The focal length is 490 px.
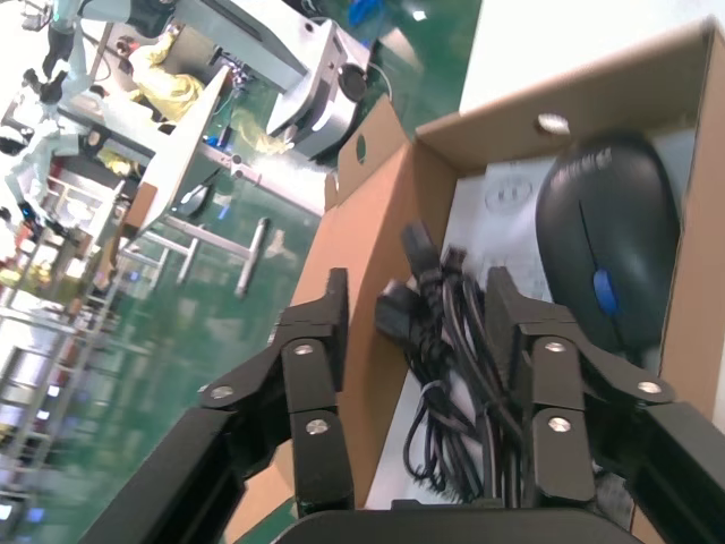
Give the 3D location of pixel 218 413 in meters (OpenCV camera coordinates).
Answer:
(-0.029, 0.028, 0.099)

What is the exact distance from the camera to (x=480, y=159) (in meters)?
0.297

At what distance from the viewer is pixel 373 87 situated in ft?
7.424

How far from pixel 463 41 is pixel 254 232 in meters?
1.366

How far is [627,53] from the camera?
0.190 meters

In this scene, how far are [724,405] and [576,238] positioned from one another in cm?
7.6

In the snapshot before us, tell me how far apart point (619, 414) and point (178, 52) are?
438.8 cm

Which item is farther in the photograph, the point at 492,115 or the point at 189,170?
the point at 189,170

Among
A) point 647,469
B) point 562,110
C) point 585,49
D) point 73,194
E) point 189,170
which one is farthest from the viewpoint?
point 73,194

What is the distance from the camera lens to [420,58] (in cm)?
199.9

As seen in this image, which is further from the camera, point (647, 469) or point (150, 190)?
point (150, 190)

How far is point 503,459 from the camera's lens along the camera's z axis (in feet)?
0.681

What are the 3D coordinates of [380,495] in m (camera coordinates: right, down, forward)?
(0.010, 0.125, 0.273)

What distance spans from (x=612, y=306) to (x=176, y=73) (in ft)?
14.434

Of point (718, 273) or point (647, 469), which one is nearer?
point (647, 469)

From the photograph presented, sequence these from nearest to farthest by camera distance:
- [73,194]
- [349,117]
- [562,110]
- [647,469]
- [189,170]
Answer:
[647,469], [562,110], [189,170], [349,117], [73,194]

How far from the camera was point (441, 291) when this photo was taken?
0.827ft

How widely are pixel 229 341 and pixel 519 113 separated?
2.231m

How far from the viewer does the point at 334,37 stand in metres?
2.083

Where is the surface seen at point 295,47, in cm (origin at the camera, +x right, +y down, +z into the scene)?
(-27.1, -91.5, 202.2)

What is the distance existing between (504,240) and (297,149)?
2.020 metres

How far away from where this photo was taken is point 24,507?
14.563ft

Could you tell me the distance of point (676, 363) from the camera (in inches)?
5.86
